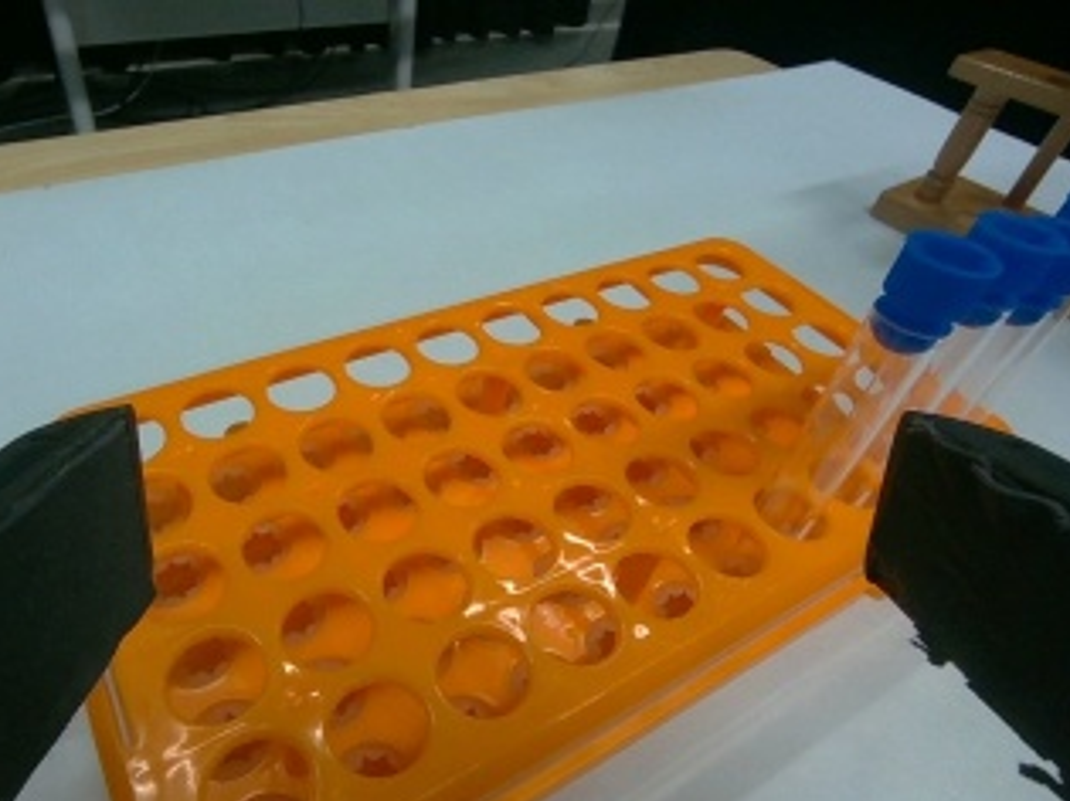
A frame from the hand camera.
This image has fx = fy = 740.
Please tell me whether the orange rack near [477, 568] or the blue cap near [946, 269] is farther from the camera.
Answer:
the orange rack
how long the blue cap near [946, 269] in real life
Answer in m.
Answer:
0.022 meters
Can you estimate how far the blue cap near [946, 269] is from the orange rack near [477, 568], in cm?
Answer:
10.5 centimeters
